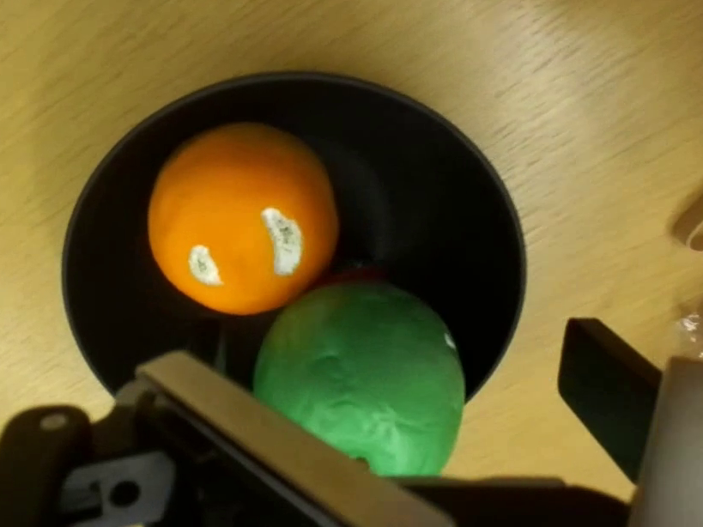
(1) From where this photo was taken, how far away is the green fruit at 368,367? (in mm) Answer in JSON.
Solution: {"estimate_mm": 205}
(2) depth check: the orange fruit at 243,221 beyond pixel 390,175? Answer in JSON.
Solution: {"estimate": false}
(3) Identify whichever of pixel 261,137 and pixel 650,498 lies farther from the camera. Answer in JSON.
Solution: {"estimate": "pixel 261,137"}
(4) Is pixel 469,521 further back in the scene than pixel 169,25? Answer in JSON.
Solution: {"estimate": false}
(5) I need to know which of pixel 219,518 and pixel 483,108 is farther from the camera. Answer in JSON.
Solution: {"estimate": "pixel 483,108"}
